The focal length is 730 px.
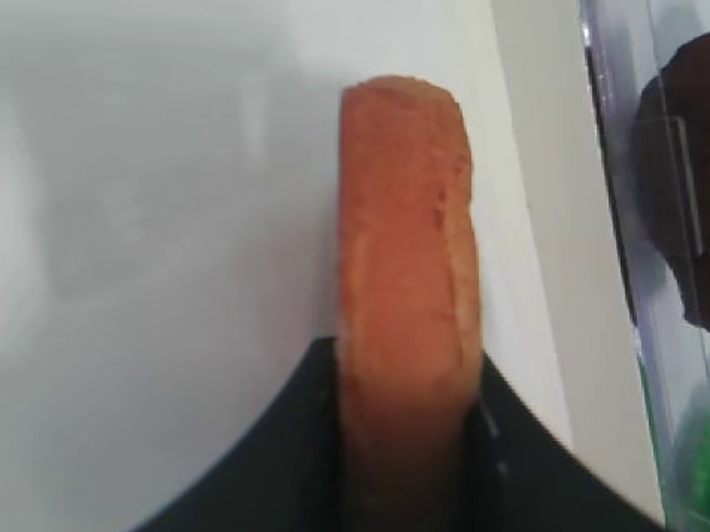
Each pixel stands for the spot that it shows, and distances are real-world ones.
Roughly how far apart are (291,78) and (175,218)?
0.040 m

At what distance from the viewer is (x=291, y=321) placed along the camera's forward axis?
0.169m

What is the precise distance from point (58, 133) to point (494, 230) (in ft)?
0.339

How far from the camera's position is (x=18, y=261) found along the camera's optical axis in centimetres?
14.6

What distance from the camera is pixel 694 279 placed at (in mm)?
187

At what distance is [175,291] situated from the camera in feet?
0.520

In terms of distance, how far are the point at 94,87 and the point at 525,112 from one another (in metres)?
0.102

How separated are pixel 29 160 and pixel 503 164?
0.358 feet

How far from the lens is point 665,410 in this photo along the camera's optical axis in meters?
0.191

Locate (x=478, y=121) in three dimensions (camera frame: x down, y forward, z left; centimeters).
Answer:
(-3.6, 18.0, -3.1)

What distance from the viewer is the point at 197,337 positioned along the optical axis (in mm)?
161

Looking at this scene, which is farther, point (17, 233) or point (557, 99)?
point (557, 99)

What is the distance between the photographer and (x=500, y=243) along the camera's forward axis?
7.35 inches

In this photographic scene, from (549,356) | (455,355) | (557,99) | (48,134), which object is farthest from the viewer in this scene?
(549,356)

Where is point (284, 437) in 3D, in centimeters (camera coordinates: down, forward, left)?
(2.0, 8.8, 0.8)

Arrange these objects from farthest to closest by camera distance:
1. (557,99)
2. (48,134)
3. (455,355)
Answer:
1. (557,99)
2. (48,134)
3. (455,355)

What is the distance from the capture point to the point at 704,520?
0.201 metres

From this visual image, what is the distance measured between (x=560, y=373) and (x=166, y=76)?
0.128m

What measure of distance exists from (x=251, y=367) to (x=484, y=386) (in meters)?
0.079

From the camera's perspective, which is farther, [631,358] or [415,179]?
[631,358]

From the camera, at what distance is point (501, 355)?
191 mm

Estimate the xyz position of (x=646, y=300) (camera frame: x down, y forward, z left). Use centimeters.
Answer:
(0.9, 18.6, -7.5)

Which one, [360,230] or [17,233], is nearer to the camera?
[360,230]
